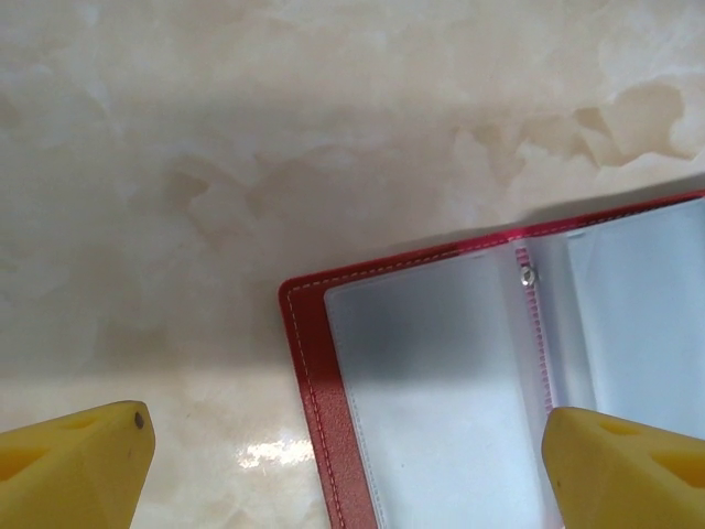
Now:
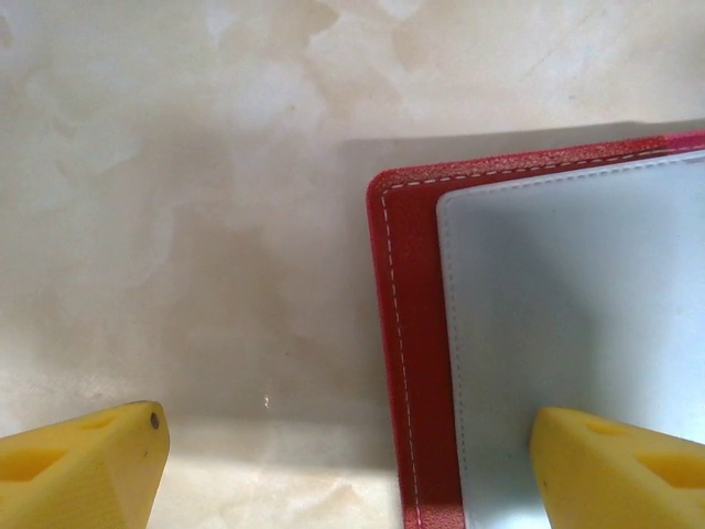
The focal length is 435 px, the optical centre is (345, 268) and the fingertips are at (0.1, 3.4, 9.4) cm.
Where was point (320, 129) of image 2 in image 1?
[201, 258]
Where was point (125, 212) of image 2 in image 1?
[57, 324]
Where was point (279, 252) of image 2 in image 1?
[178, 343]
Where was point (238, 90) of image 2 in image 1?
[141, 236]
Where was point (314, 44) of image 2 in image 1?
[193, 204]
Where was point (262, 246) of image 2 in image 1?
[166, 339]
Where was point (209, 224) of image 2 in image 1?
[124, 327]
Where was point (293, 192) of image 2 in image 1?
[186, 301]
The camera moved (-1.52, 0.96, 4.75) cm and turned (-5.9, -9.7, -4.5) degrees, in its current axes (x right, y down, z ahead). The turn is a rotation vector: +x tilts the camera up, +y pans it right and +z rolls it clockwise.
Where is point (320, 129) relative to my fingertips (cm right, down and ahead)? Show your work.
In image 1: (201, 258)
Lens distortion: small
Corrected for the turn = (201, 258) rotated by (5.9, 9.7, 4.5) degrees = (281, 206)
Parallax in y = 206 − 129 = 77 px
Pixels from centre = 206 − 268 = -62 px
Depth = (focal length × move down − pixels from centre × move ahead) ÷ parallax = (435 × 0.96 − (-62) × 4.75) ÷ 77 = (417.6 − (-294.5)) ÷ 77 = 712.1 ÷ 77 = 9.2 cm
Right of the camera = (x − centre x) × depth ÷ focal length = (320 − 345) × 9.2 ÷ 435 = -0.5 cm
Down from the camera = (y − centre y) × depth ÷ focal length = (129 − 268) × 9.2 ÷ 435 = -2.9 cm
From the fingertips = (right, down, depth) − fingertips = (-0.5, -2.9, 9.2) − (0.1, 3.4, 9.4) = (-0.6, -6.3, -0.2) cm
Would closing now pinch that exact spot? no
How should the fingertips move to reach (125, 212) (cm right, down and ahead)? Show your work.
In image 1: (57, 324)
Lens distortion: small
Corrected for the turn = (57, 324) rotated by (5.9, 9.7, 4.5) degrees = (153, 258)
Parallax in y = 258 − 212 = 46 px
Pixels from centre = 258 − 268 = -10 px
Depth = (focal length × move down − pixels from centre × move ahead) ÷ parallax = (435 × 0.96 − (-10) × 4.75) ÷ 46 = (417.6 − (-47.5)) ÷ 46 = 465.1 ÷ 46 = 10.1 cm
Right of the camera = (x − centre x) × depth ÷ focal length = (125 − 345) × 10.1 ÷ 435 = -5.1 cm
Down from the camera = (y − centre y) × depth ÷ focal length = (212 − 268) × 10.1 ÷ 435 = -1.3 cm
From the fingertips = (right, down, depth) − fingertips = (-5.1, -1.3, 10.1) − (0.1, 3.4, 9.4) = (-5.2, -4.7, 0.7) cm
Would closing now pinch that exact spot? no
